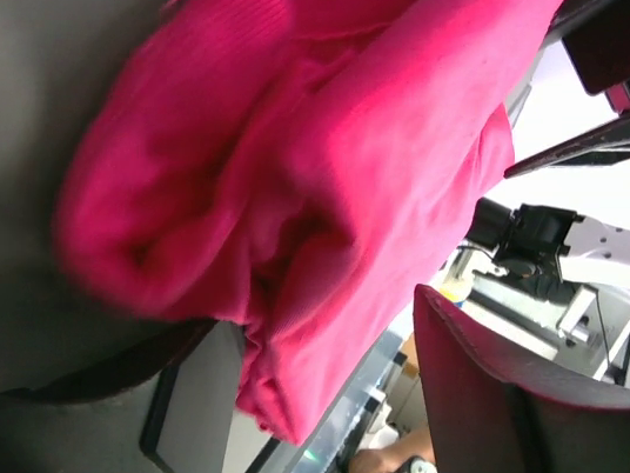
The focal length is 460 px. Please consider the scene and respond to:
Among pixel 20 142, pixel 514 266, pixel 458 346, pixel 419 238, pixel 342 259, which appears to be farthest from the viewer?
pixel 514 266

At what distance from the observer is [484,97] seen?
0.405 ft

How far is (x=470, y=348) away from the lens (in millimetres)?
90

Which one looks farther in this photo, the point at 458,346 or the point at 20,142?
the point at 458,346

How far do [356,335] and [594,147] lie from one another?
14.3cm

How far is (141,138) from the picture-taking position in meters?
0.084

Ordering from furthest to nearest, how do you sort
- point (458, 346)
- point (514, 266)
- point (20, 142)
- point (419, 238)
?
point (514, 266), point (419, 238), point (458, 346), point (20, 142)

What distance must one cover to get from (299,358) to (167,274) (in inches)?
2.39

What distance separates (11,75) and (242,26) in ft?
0.148

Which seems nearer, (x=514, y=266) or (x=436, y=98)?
(x=436, y=98)

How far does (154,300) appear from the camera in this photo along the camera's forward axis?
9.8 cm

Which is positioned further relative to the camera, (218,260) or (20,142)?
(218,260)

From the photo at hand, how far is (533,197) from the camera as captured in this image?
86.5cm

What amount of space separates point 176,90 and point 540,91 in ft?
2.693

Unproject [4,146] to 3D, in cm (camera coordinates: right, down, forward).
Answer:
(-4.2, -1.2, 6.2)

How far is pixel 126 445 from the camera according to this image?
0.213 feet

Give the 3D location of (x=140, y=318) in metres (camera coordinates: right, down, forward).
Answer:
(-0.043, 0.020, 0.114)

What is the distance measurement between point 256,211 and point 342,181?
21 millimetres

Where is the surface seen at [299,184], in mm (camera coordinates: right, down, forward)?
(-3, -11, 98)

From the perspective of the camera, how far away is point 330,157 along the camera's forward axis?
3.71 inches

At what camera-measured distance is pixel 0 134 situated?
0.200ft

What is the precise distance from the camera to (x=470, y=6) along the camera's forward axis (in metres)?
0.099

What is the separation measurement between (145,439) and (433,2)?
0.101 metres
